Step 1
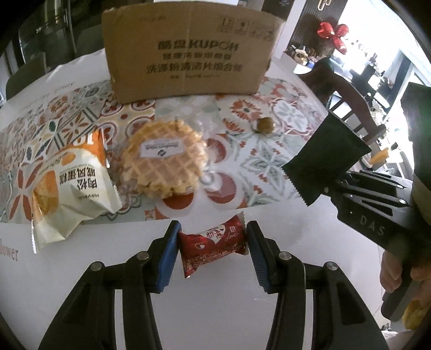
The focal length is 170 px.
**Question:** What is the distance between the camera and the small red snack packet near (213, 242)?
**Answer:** That's 10.4 cm.

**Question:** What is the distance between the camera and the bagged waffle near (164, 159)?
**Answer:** About 14.4 cm from the camera.

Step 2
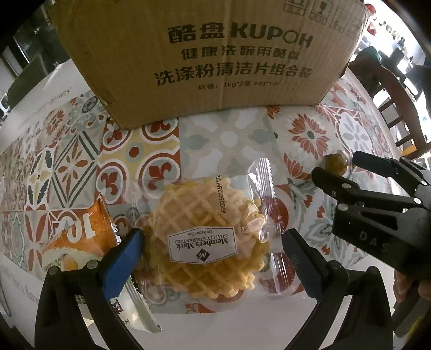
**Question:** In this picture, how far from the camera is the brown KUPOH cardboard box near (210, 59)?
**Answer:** That's 9.1 cm.

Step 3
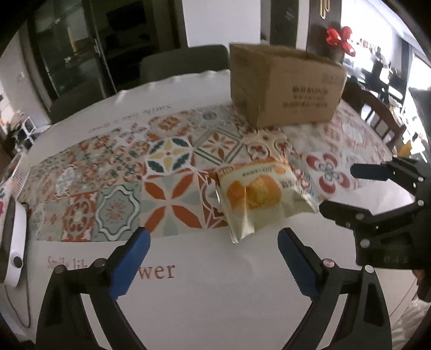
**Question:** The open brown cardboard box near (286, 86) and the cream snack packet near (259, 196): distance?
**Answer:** 20.2 cm or so.

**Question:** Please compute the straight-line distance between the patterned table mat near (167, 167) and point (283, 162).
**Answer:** That's roughly 17.8 cm.

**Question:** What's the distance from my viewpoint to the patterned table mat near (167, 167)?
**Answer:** It's 26.5 cm away.

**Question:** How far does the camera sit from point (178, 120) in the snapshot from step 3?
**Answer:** Roughly 34.3 cm.

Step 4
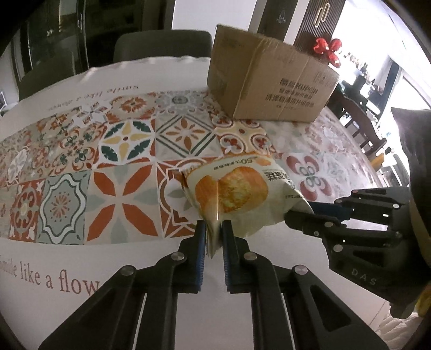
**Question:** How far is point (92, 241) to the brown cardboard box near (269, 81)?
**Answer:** approx 31.0 cm

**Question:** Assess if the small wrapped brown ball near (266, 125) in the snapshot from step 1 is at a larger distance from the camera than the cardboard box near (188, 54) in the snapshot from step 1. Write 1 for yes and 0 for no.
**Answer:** 1

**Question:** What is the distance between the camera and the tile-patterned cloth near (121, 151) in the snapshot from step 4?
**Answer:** Its depth is about 19.7 cm.

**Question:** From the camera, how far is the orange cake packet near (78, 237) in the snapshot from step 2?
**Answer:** Estimated at 7.8 cm.

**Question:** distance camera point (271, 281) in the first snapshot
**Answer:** Maybe 6.2 cm.

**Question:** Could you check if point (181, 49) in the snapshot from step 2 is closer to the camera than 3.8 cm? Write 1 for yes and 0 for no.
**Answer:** 0

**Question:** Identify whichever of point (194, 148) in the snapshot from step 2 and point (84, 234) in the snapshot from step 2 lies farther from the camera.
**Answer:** That's point (194, 148) in the snapshot from step 2.

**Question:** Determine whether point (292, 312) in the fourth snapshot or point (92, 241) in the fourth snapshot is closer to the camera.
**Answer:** Pretty sure it's point (292, 312) in the fourth snapshot.

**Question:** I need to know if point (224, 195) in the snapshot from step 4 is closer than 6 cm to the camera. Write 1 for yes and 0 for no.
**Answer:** 0

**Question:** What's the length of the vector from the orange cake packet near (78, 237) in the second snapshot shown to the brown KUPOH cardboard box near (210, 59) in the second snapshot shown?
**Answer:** Roughly 15.0 cm in a straight line.

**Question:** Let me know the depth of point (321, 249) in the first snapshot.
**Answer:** That's 15.5 cm.

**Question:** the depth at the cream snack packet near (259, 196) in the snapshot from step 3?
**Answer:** It's roughly 17.3 cm from the lens.

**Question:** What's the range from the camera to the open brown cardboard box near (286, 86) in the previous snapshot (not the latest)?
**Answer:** Approximately 22.8 cm.

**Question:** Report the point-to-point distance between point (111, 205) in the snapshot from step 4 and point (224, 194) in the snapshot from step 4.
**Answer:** Best guess: 12.7 cm.

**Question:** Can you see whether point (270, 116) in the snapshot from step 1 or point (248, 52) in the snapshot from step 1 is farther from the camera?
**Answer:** That would be point (270, 116) in the snapshot from step 1.

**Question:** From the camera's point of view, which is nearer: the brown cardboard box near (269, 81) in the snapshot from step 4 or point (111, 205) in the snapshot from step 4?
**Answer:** Point (111, 205) in the snapshot from step 4, by the look of it.

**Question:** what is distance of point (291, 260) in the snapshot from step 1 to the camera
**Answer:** Point (291, 260) in the snapshot from step 1 sits about 6.9 cm away.

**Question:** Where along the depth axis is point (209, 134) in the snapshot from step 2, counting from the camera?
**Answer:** Maybe 14.8 cm.

